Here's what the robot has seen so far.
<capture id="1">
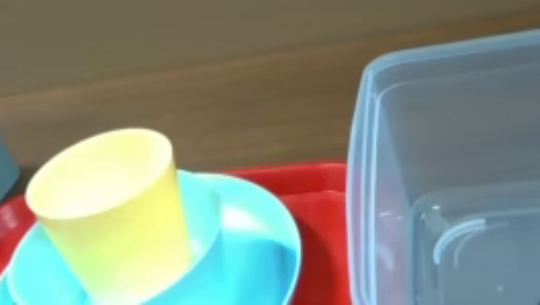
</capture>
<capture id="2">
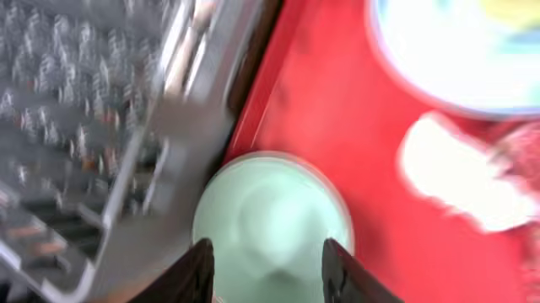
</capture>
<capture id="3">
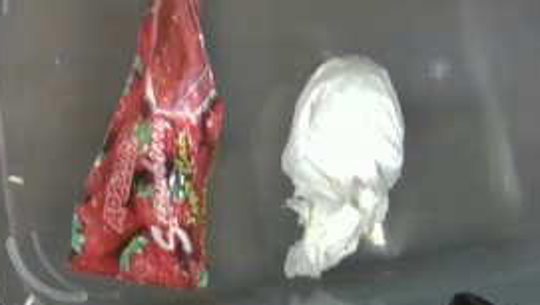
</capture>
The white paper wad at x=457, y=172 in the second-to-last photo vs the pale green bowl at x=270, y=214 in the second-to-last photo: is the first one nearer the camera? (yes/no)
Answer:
Yes
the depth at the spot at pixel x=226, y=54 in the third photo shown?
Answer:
About 276 millimetres
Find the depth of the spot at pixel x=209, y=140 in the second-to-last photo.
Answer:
About 238 millimetres
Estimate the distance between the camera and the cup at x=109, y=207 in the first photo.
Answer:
About 304 millimetres
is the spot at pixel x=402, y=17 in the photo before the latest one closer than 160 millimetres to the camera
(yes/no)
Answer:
No
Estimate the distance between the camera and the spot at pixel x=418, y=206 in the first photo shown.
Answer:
About 384 millimetres
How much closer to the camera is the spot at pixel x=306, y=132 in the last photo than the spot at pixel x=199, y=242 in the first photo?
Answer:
92 millimetres
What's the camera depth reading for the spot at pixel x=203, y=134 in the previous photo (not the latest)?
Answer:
About 229 millimetres
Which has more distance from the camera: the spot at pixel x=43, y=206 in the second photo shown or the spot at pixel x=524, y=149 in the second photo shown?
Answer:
The spot at pixel x=43, y=206 in the second photo shown
